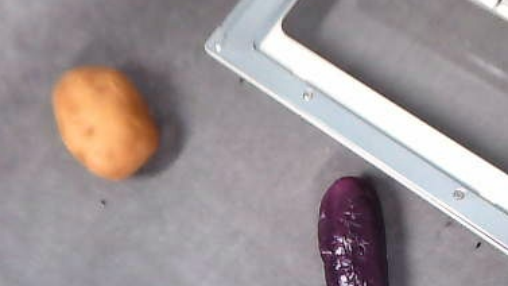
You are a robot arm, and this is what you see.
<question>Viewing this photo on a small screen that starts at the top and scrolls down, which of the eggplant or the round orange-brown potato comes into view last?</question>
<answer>the eggplant</answer>
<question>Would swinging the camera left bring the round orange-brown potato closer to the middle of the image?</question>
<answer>yes</answer>
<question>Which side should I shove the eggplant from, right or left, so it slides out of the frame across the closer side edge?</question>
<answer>left</answer>
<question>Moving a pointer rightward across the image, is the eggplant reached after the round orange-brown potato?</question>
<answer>yes</answer>
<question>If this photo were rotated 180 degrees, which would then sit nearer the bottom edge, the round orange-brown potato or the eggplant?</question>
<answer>the round orange-brown potato</answer>
